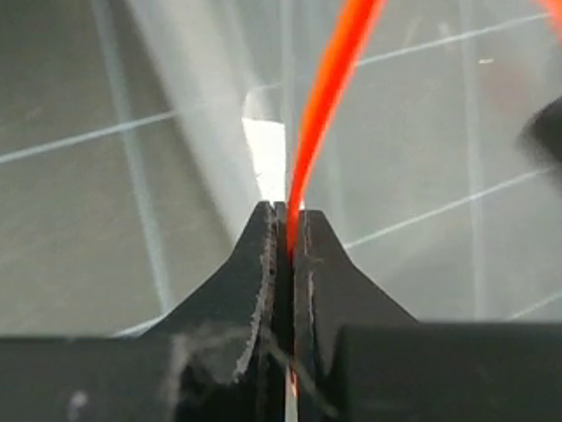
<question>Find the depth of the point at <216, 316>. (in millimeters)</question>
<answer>88 mm</answer>
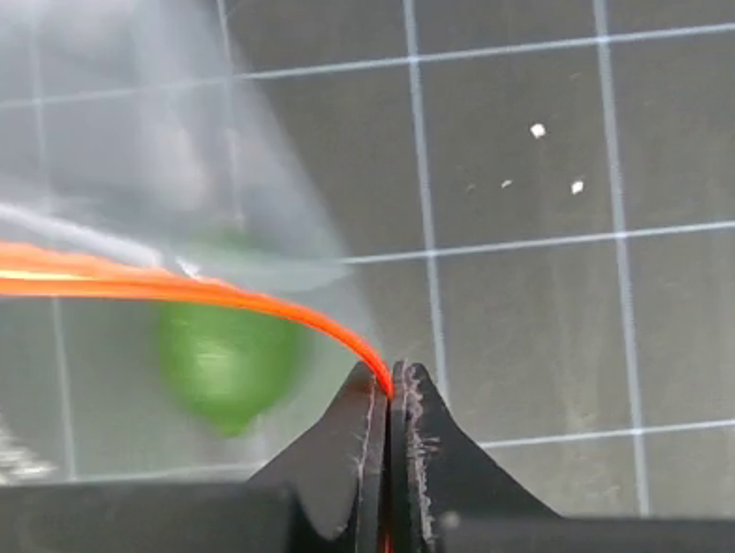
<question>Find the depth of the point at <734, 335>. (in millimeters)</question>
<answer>390 mm</answer>
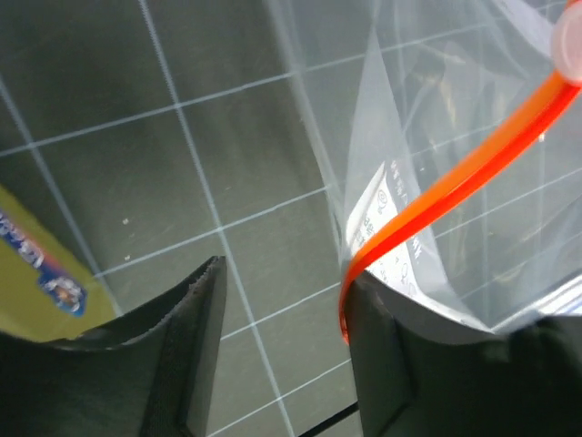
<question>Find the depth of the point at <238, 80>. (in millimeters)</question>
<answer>287 mm</answer>
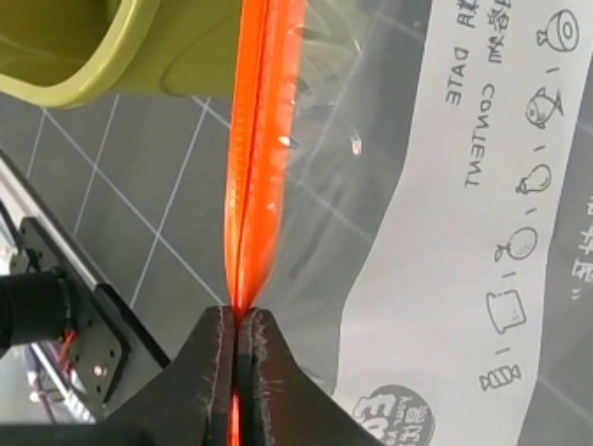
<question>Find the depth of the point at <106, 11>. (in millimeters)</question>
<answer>488 mm</answer>
